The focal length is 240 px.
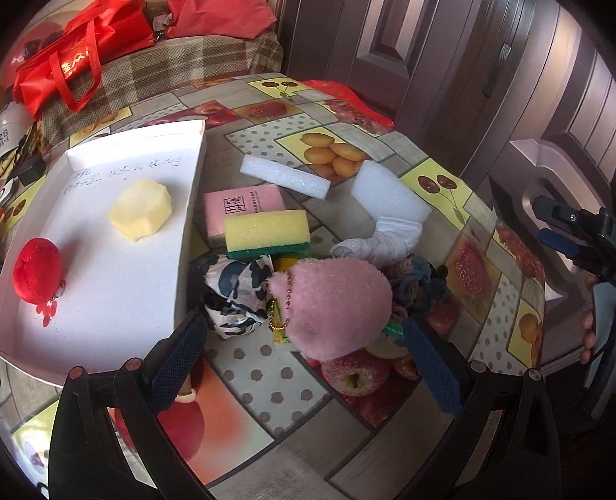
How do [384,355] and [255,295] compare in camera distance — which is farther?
[384,355]

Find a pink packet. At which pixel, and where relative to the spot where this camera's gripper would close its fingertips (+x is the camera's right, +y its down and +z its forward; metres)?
(243, 204), offset (-0.053, -0.076, 0.070)

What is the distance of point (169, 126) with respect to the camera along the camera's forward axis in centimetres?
24.2

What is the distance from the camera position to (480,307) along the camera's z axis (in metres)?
0.21

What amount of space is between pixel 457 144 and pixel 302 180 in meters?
0.43

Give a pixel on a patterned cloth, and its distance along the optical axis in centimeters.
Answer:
[231,292], 14.7 centimeters

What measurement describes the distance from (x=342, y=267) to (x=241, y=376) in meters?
0.10

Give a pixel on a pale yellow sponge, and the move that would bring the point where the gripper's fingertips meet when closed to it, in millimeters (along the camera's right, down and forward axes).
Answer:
(141, 210), offset (-149, -73, 47)

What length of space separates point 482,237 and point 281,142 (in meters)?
0.33

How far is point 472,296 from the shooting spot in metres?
0.22

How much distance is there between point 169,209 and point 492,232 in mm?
439

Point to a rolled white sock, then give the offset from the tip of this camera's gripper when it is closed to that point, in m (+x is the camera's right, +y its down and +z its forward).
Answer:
(381, 240), offset (0.066, -0.044, 0.064)

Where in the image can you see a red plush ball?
[37,271]

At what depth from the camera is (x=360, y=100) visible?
26.34 inches

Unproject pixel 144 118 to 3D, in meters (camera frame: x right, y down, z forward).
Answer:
(-0.308, -0.257, 0.328)

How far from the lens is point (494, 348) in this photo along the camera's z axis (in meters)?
0.18

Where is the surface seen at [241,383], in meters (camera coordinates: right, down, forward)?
(-0.045, 0.094, 0.146)

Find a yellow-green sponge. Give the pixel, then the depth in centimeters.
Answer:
[268,233], 15.8 centimeters

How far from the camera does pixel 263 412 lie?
13.7cm

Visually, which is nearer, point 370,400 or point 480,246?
point 370,400

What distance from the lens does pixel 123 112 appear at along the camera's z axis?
33.3 cm

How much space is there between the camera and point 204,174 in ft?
0.83

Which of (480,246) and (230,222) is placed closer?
(230,222)
